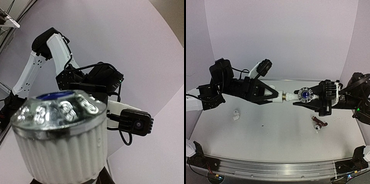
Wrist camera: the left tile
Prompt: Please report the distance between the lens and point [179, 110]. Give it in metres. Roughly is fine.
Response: About 0.79 m from the camera.

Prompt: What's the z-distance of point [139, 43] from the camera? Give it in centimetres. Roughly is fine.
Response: Roughly 71 cm from the viewpoint.

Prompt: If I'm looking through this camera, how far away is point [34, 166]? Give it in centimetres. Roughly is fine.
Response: Somewhere near 5 cm.

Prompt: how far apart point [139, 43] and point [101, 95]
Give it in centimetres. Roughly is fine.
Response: approx 65 cm

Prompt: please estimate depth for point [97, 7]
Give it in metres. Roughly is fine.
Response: 0.60 m or so.

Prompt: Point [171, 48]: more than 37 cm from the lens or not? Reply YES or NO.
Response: YES

